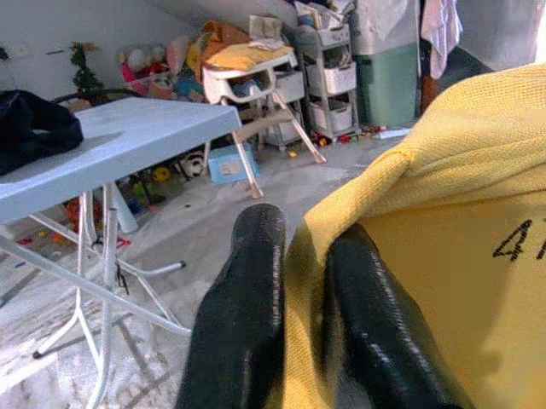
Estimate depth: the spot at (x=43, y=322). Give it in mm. Around 1277 millimeters.
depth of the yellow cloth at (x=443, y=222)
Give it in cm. Somewhere near 11.2 centimeters.
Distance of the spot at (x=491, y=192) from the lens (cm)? The spot at (x=491, y=192) sits about 10.5 centimeters away.
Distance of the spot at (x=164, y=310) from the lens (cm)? Roughly 106.8 centimeters from the viewpoint.
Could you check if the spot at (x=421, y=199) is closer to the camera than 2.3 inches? no
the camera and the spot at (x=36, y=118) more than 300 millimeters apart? yes
